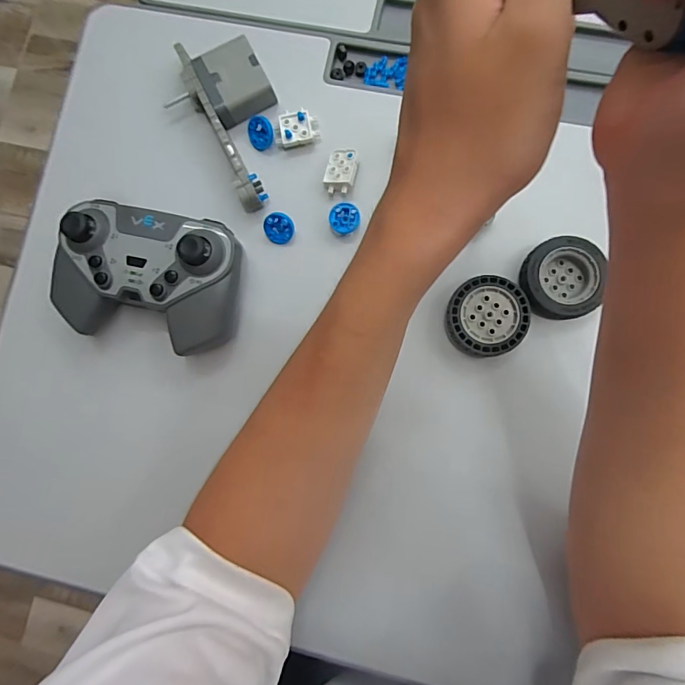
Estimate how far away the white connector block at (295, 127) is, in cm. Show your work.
Edges: (276, 131), (319, 131)
Real size ≈ 3.5 cm
Size in the image = 319 - 276 = 43 px
Focal length ≈ 430 px
Distance from the camera = focal length · real size / size in the image = 430 · 3.5 / 43 = 35.0 cm
